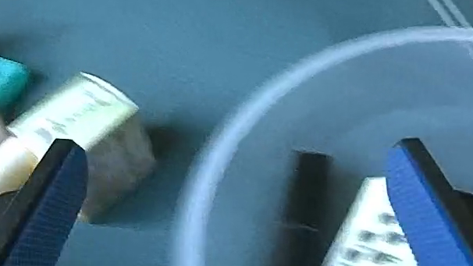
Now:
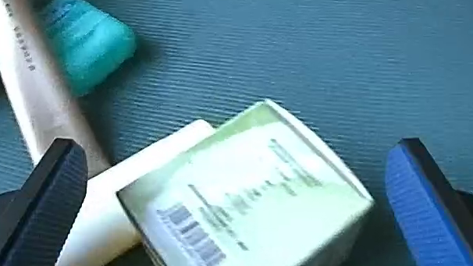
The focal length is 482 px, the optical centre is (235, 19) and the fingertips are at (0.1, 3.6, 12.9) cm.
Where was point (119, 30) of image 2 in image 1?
[18, 68]
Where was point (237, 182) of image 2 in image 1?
[67, 112]
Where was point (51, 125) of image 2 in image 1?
out of view
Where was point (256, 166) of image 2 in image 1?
[76, 103]
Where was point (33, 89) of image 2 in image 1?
out of view
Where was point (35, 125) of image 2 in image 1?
out of view
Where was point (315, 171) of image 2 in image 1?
[106, 99]
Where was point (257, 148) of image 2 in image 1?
[77, 95]
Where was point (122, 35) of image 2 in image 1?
[21, 70]
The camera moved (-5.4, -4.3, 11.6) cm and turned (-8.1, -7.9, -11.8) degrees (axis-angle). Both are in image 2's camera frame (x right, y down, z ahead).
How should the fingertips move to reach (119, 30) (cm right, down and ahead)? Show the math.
Match in image 1: (18, 68)
Lens distortion: large, but it has little effect on this depth
With the camera's turn undone = (18, 68) rotated by (8.1, 7.9, 11.8) degrees = (95, -37)
Parallax in y = -37 - 30 = -67 px
Pixels from centre = -37 - 19 = -56 px
Depth = (focal length × move down - pixels from centre × move ahead) / parallax = (482 × (-4.3) - (-56) × 11.6) / (-67) = (-2072.6 - (-649.6)) / (-67) = -1423 / (-67) = 21.2 cm
Right of the camera = (x - centre x) × depth / focal length = (119 - 235) × 21.2 / 482 = -5.1 cm
Down from the camera = (y - centre y) × depth / focal length = (30 - 19) × 21.2 / 482 = 0.5 cm
Offset = (right, down, depth) - fingertips = (-5.1, 0.5, 21.2) - (0.1, 3.6, 12.9) = (-5.2, -3.1, 8.3) cm
Between the fingers? no
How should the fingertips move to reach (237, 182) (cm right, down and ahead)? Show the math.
Match in image 1: (67, 112)
Lens distortion: large, but it has little effect on this depth
With the camera's turn undone = (67, 112) rotated by (8.1, 7.9, 11.8) degrees = (132, 13)
Parallax in y = 13 - 182 = -169 px
Pixels from centre = 13 - 19 = -6 px
Depth = (focal length × move down - pixels from centre × move ahead) / parallax = (482 × (-4.3) - (-6) × 11.6) / (-169) = (-2072.6 - (-69.6)) / (-169) = -2003 / (-169) = 11.9 cm
Right of the camera ≈ 0.1 cm
Down from the camera ≈ 4.2 cm
Offset = (right, down, depth) - fingertips = (0.1, 4.2, 11.9) - (0.1, 3.6, 12.9) = (0.0, 0.6, -1.0) cm
Between the fingers? yes
